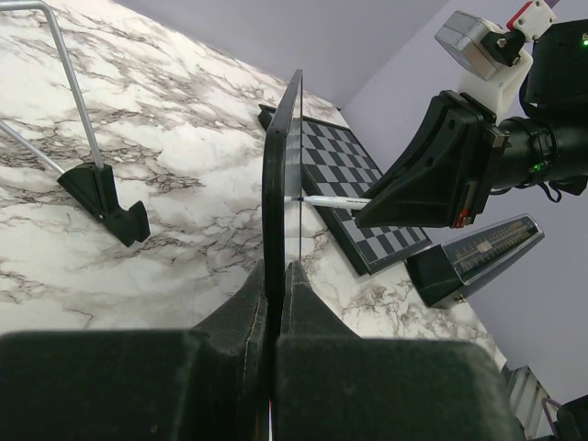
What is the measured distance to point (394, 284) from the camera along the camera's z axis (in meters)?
0.565

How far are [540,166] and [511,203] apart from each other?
51.1 cm

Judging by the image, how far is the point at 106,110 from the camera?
0.362m

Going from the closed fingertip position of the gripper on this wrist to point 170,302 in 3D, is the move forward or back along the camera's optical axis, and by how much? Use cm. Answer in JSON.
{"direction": "forward", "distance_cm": 13.6}

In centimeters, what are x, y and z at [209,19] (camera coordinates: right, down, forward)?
(-14.8, -34.7, 60.3)

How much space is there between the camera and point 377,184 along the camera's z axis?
321mm

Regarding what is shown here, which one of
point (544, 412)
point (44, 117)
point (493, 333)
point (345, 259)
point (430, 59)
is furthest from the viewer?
point (430, 59)

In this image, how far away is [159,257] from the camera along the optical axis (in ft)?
0.994

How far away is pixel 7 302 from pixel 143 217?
11.0 cm

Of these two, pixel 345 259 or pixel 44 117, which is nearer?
pixel 44 117

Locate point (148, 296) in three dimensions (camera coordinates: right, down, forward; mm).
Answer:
(-114, 55, 275)

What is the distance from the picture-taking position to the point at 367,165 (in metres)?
0.754

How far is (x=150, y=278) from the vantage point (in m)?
0.285

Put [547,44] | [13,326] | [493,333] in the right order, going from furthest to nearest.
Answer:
[493,333], [547,44], [13,326]

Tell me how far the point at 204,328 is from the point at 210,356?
4.2 cm

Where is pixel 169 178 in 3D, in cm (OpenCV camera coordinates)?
(-13.0, -4.7, 36.7)

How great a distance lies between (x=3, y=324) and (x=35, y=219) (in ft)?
0.260

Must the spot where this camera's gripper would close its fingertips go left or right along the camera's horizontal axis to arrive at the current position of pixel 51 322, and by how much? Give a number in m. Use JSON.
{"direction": "left", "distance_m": 0.146}

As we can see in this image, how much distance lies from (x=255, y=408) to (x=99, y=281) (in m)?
0.232

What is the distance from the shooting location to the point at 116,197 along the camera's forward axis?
0.282 metres

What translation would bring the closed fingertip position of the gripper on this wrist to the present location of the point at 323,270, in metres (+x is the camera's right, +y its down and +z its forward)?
(0.041, 0.039, 0.307)

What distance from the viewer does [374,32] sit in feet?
2.617

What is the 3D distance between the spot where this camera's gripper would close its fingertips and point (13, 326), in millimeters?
174

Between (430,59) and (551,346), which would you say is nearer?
(551,346)

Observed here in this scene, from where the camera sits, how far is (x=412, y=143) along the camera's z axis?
31.2 centimetres

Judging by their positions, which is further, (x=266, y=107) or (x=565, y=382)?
(x=565, y=382)

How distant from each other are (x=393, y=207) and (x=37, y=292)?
27.0cm
